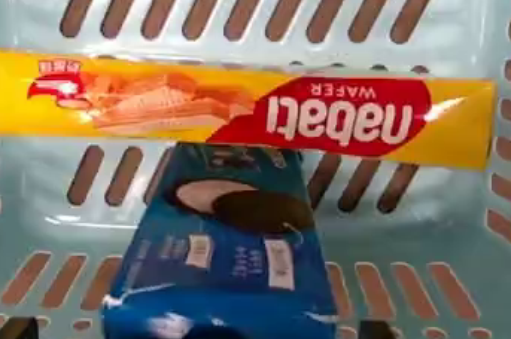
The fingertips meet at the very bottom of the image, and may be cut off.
[request] How far sideways must you move the gripper to be aligned with the yellow-orange snack at pixel (x=416, y=121)? Answer in millimeters. A rough figure will do.
[reply] right 76
[request] 40 millimeters forward along the gripper axis — would that still leave it short of the yellow-orange snack at pixel (x=416, y=121)? Answer yes or no.
[reply] Yes
[request] Please tell me how far I should go up or down in the gripper's frame to center on the yellow-orange snack at pixel (x=416, y=121). Answer in millimeters. A rough figure will do.
[reply] up 52
